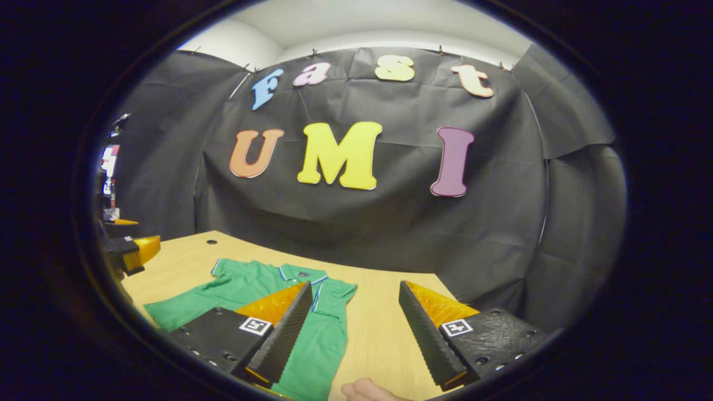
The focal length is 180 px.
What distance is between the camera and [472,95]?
546mm

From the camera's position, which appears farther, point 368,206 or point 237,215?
point 237,215

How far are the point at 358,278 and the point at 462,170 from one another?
1.967 feet

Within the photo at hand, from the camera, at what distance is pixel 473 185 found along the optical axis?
579mm

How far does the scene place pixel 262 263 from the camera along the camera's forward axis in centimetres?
57.0

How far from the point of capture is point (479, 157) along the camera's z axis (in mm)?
560

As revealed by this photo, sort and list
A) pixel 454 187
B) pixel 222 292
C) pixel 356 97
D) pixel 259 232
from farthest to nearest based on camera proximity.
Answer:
pixel 259 232
pixel 356 97
pixel 454 187
pixel 222 292

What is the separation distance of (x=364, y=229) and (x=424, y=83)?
2.705 feet

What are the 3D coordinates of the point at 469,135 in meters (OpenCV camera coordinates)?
(0.452, -0.323, 0.563)

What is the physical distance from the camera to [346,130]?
0.702 metres

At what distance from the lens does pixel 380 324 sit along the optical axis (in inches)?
13.40

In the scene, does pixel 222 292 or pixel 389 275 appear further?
pixel 389 275

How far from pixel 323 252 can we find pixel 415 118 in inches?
29.90

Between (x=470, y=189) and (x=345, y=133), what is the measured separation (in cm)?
57.5

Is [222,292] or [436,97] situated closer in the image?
[222,292]

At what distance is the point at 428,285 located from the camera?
0.549 metres

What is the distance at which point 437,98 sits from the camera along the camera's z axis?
601 mm

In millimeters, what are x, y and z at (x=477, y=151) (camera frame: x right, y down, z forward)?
(475, -245, 560)

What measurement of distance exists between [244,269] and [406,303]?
1.838 ft

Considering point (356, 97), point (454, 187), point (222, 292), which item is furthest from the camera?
point (356, 97)

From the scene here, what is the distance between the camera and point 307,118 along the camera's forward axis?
0.747m

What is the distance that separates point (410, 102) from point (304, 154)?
1.798ft

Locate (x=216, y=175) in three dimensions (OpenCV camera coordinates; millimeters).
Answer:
(-812, -198, 772)
